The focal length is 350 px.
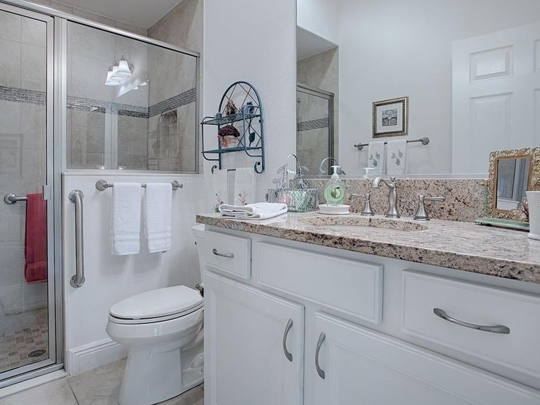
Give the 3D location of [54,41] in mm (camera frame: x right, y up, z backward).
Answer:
(-1140, 848, -1779)

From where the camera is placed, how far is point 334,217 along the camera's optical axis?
1.31m

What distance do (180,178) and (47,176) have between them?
29.7 inches

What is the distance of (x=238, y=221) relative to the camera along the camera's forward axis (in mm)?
1160

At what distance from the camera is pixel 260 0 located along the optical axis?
1.92 metres

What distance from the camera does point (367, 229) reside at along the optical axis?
1.14 meters

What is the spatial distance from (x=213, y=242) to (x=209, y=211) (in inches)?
40.7

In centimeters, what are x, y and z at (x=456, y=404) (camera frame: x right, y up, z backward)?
(35, -39, -67)

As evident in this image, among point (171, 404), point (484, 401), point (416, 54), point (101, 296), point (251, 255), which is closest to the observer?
point (484, 401)

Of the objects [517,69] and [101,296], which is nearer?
[517,69]

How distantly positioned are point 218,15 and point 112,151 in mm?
1108

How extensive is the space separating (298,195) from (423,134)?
1.81 ft

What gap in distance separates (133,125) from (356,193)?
144 cm

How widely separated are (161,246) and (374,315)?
154cm

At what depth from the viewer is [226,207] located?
1.29 m

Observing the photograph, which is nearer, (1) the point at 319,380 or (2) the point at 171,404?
(1) the point at 319,380

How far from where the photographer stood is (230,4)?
2.12 m

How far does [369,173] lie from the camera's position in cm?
147

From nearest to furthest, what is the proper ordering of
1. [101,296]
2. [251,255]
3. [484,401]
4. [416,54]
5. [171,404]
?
[484,401], [251,255], [416,54], [171,404], [101,296]

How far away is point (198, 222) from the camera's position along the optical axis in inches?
52.3

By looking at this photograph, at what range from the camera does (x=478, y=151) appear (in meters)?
1.18

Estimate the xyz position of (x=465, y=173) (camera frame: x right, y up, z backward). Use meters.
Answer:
(0.67, 0.10, -1.21)

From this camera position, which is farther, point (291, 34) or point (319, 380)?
point (291, 34)
